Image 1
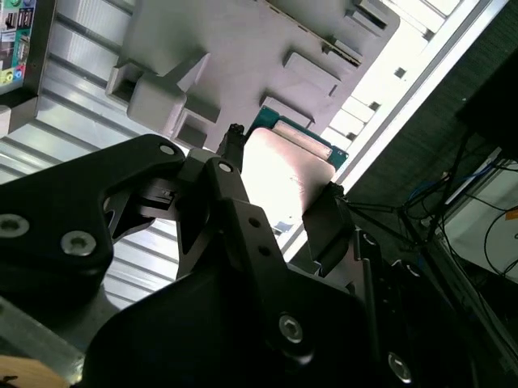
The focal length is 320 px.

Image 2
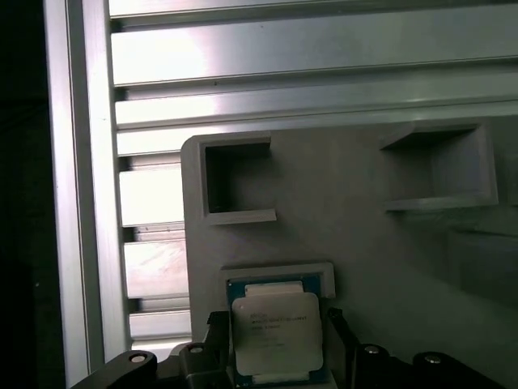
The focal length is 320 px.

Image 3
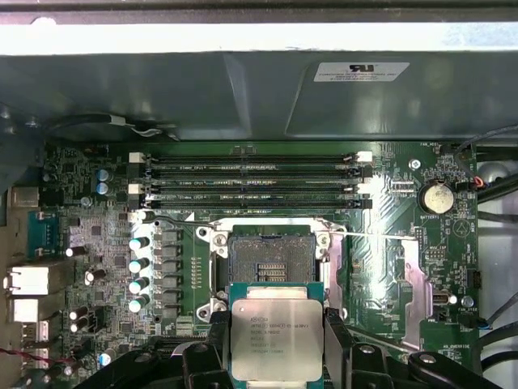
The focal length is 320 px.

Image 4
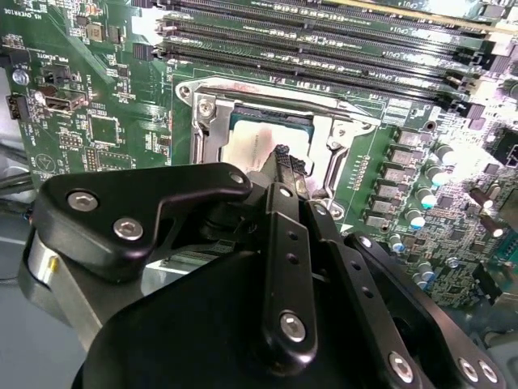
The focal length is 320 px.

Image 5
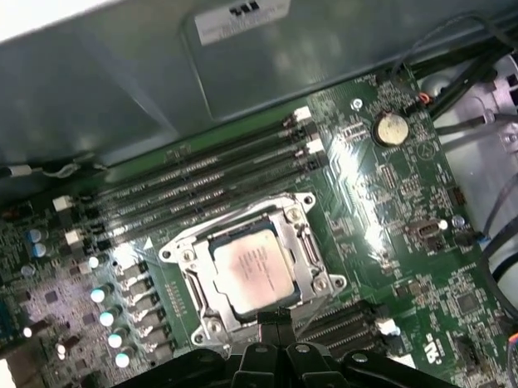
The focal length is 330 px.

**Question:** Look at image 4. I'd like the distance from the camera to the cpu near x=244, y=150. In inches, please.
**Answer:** 6.6

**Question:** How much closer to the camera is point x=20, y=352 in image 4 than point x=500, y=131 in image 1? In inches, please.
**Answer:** 36.4

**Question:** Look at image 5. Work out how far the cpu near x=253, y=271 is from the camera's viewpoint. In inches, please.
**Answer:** 7.8

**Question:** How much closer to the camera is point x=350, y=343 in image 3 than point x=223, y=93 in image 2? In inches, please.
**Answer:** 2.6

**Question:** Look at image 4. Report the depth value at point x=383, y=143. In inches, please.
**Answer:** 6.6

